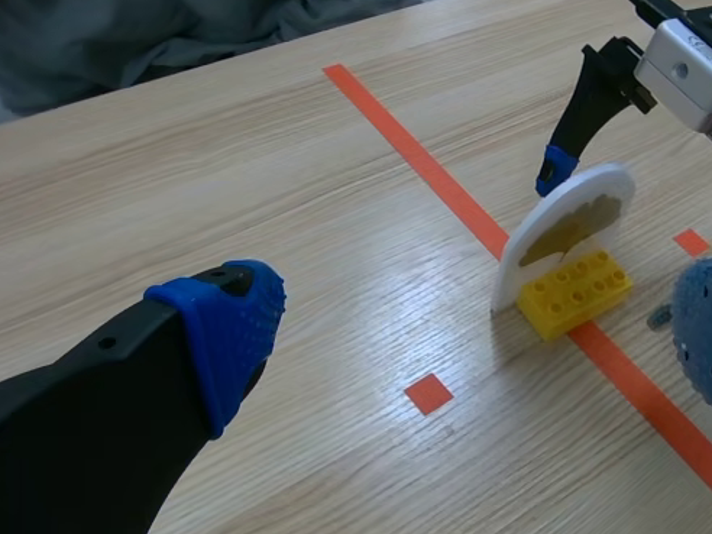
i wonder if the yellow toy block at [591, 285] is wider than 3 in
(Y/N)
N
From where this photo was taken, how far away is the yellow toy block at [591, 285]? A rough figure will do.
Its depth is about 34 cm.
